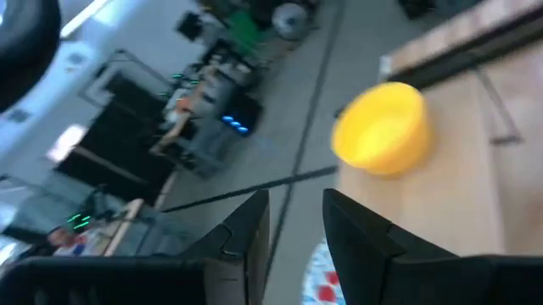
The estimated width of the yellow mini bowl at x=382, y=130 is 117 millimetres.
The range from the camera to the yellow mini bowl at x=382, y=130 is 375 millimetres.
